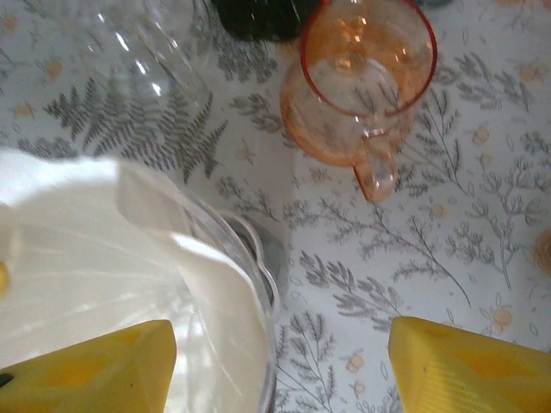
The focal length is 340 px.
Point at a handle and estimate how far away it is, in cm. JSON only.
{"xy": [375, 174], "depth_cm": 19.3}
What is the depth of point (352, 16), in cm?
21.7
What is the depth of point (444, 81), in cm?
26.5
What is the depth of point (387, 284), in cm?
26.0
